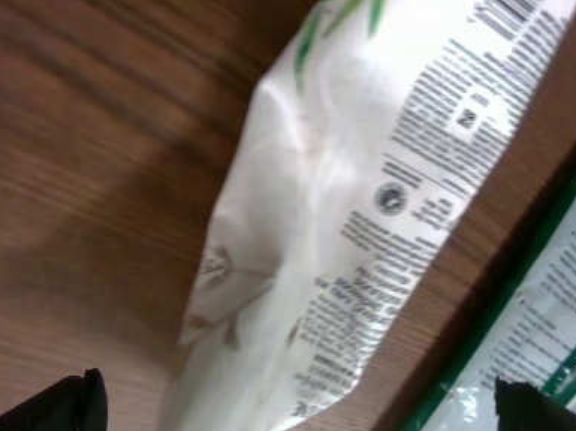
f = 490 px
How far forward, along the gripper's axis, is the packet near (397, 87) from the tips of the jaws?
about 45 mm

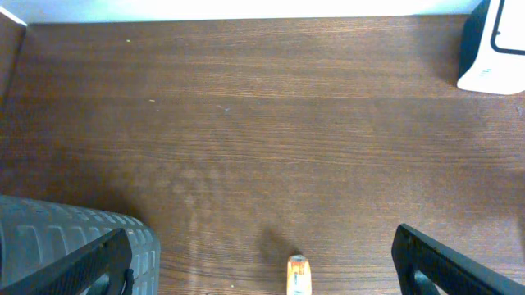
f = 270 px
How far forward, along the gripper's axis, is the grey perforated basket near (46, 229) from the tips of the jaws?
about 65 mm

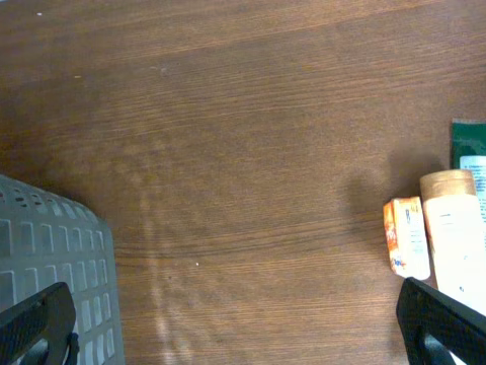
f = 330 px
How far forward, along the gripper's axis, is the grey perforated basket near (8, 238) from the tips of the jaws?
about 115 mm

